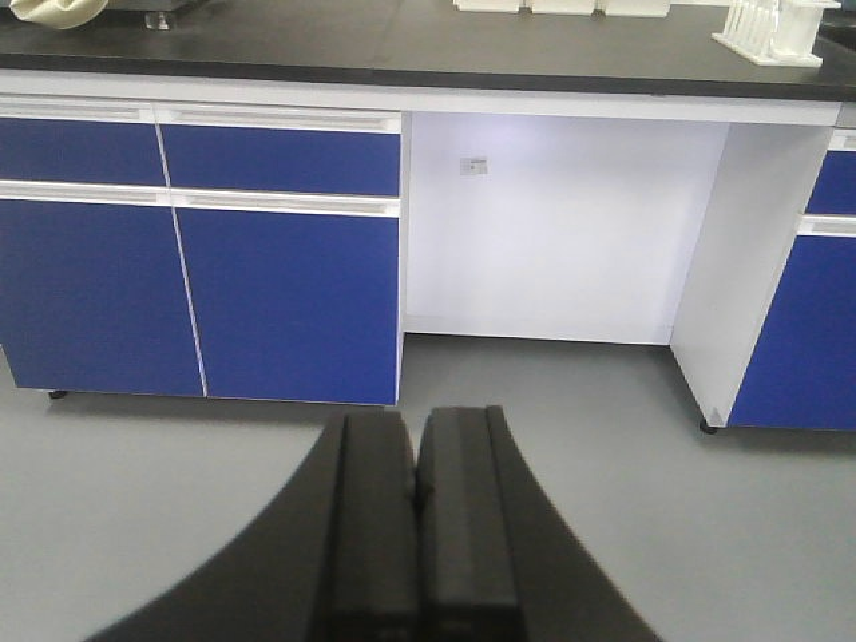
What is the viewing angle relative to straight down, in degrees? ~54°.
